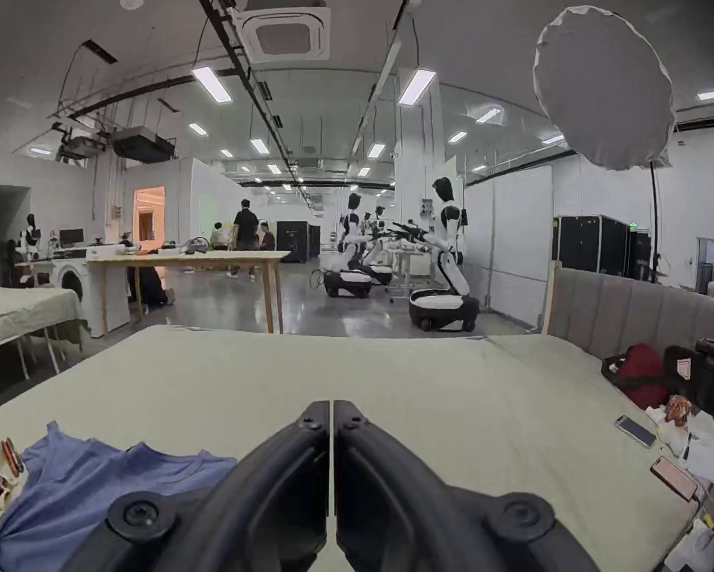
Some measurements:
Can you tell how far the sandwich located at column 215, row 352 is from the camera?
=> sandwich not found
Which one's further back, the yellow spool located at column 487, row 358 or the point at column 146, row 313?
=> not found
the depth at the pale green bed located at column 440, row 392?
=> approximately 0.72 metres
